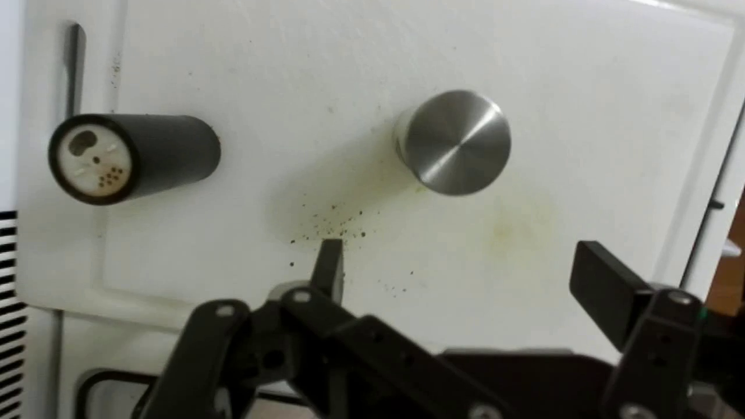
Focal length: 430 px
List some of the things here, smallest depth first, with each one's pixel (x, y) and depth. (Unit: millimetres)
- silver metal cylinder: [455, 142]; 173 mm
- black pepper shaker: [97, 159]; 174 mm
- white cutting board: [622, 114]; 272 mm

